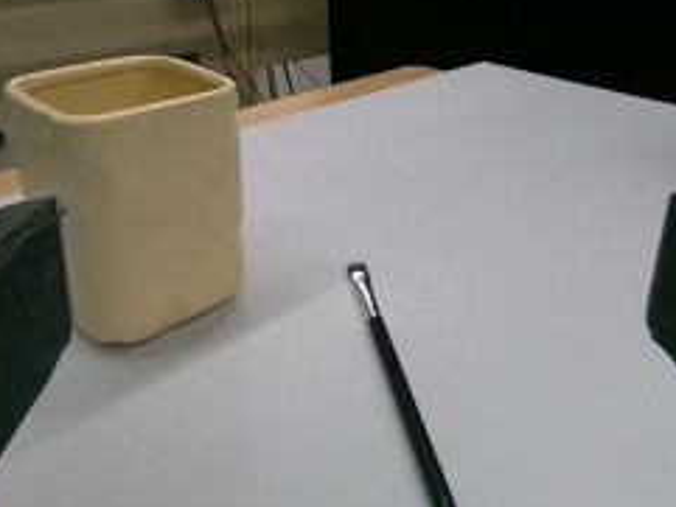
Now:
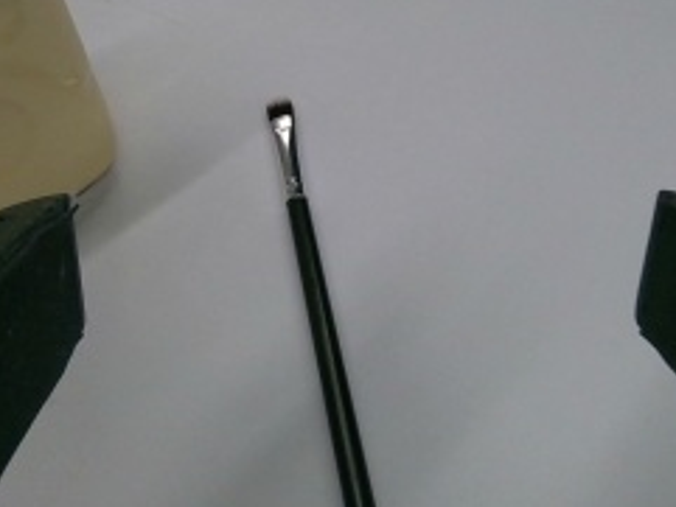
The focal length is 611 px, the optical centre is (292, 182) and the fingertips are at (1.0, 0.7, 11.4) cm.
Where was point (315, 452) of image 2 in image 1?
[405, 469]
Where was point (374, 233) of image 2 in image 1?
[433, 342]
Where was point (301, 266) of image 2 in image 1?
[383, 359]
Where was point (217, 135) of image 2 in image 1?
[309, 283]
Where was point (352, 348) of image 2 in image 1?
[425, 410]
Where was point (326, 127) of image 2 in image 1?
[389, 279]
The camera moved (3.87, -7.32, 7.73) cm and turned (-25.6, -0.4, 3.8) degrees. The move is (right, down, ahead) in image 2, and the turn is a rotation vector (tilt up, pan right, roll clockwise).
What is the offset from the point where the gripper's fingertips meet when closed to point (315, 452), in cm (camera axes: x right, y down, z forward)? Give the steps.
Match in image 1: (405, 469)
Lens distortion: small
Corrected for the turn = (405, 469) rotated by (25.6, 0.4, -3.8) degrees = (407, 170)
Parallax in y = 170 - 452 = -282 px
Pixels from centre = 170 - 182 = -12 px
Depth = (focal length * move down - pixels from centre * move ahead) / parallax = (611 * (-7.32) - (-12) * 7.73) / (-282) = (-4472.52 - (-92.76)) / (-282) = -4379.76 / (-282) = 15.5 cm
Right of the camera = (x - centre x) * depth / focal length = (315 - 292) * 15.5 / 611 = 0.6 cm
Down from the camera = (y - centre y) * depth / focal length = (452 - 182) * 15.5 / 611 = 6.8 cm
Offset = (right, down, depth) - fingertips = (0.6, 6.8, 15.5) - (1.0, 0.7, 11.4) = (-0.4, 6.1, 4.1) cm
Would the fingertips close on that exact spot? no
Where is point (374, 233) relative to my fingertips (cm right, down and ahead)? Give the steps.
Match in image 1: (433, 342)
Lens distortion: small
Corrected for the turn = (433, 342) rotated by (25.6, 0.4, -3.8) degrees = (437, 54)
Parallax in y = 54 - 233 = -179 px
Pixels from centre = 54 - 182 = -128 px
Depth = (focal length * move down - pixels from centre * move ahead) / parallax = (611 * (-7.32) - (-128) * 7.73) / (-179) = (-4472.52 - (-989.44)) / (-179) = -3483.08 / (-179) = 19.5 cm
Right of the camera = (x - centre x) * depth / focal length = (374 - 292) * 19.5 / 611 = 2.6 cm
Down from the camera = (y - centre y) * depth / focal length = (233 - 182) * 19.5 / 611 = 1.6 cm
Offset = (right, down, depth) - fingertips = (2.6, 1.6, 19.5) - (1.0, 0.7, 11.4) = (1.6, 0.9, 8.1) cm
Would the fingertips close on that exact spot? no
